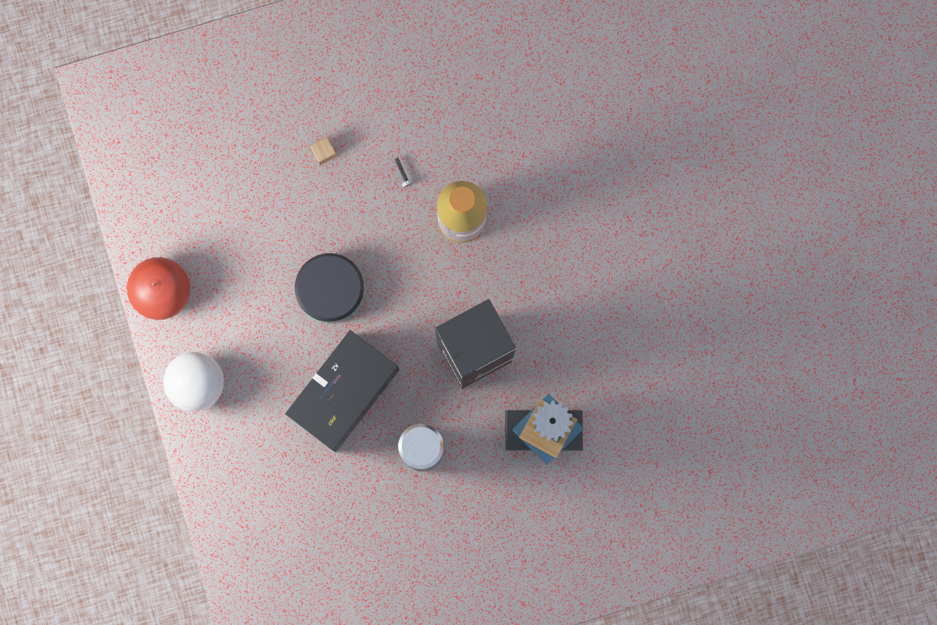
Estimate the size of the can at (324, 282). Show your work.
True span ≈ 8.6 cm
Edges: (305, 263), (354, 313)
Span in the image = √((354 − 305)² + (313 − 263)²) = 70 px
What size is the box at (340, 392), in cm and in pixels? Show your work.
True span ≈ 12.7 cm
Edges: (310, 432), (374, 349)
Span in the image = √((374 − 310)² + (432 − 349)²) = 105 px
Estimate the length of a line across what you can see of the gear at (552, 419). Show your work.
True span ≈ 4.2 cm
Edges: (540, 432), (566, 406)
Span in the image = √((566 − 540)² + (432 − 406)²) = 37 px
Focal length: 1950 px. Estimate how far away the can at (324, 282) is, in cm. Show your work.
Distance = focal length × true span / span in the image = 1950 × 8.6 / 70 = 239.6 cm
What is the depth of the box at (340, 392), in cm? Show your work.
Distance = focal length × true span / span in the image = 1950 × 12.7 / 105 = 235.9 cm
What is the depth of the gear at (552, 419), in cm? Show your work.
Distance = focal length × true span / span in the image = 1950 × 4.2 / 37 = 221.4 cm
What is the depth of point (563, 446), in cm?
232.1
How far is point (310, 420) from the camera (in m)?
2.347
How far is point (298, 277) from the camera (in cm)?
239.3
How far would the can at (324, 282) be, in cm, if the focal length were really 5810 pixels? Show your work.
Distance = focal length × true span / span in the image = 5810 × 8.6 / 70 = 713.8 cm
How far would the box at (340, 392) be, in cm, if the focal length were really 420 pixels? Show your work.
Distance = focal length × true span / span in the image = 420 × 12.7 / 105 = 50.8 cm
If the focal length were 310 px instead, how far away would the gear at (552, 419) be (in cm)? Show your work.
Distance = focal length × true span / span in the image = 310 × 4.2 / 37 = 35.2 cm
